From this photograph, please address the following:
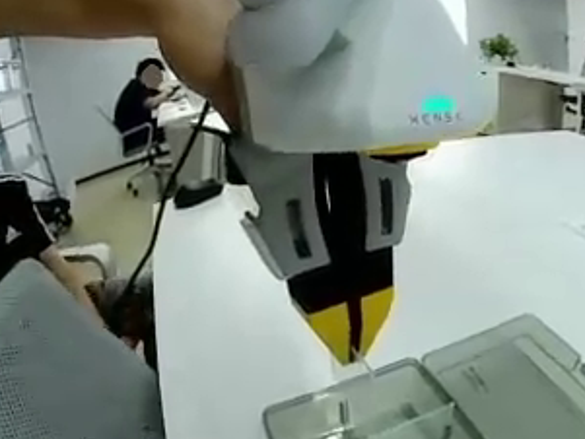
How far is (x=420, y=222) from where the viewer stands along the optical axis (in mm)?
571

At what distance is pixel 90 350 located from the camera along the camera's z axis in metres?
0.303

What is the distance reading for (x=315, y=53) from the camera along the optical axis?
95 mm

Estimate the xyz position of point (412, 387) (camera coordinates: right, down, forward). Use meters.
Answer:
(0.089, 0.121, 0.271)

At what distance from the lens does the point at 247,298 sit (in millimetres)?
455

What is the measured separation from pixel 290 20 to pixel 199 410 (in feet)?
1.024

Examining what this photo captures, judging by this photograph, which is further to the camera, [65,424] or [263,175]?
[65,424]

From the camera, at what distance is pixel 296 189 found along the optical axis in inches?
6.65

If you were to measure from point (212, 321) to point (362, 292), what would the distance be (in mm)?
267

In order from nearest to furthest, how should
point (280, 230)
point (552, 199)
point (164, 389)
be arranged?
point (280, 230)
point (164, 389)
point (552, 199)

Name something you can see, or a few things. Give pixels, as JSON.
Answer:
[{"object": "divider", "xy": [358, 381]}]

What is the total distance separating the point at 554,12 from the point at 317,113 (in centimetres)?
631.6

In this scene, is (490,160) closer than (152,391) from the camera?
No

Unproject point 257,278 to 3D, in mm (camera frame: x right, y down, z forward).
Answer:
(-42, 71, 490)

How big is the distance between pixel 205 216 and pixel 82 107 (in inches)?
157.20

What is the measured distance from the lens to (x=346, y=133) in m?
0.103

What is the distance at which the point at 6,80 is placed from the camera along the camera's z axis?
2.418 m

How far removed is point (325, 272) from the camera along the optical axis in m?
0.187
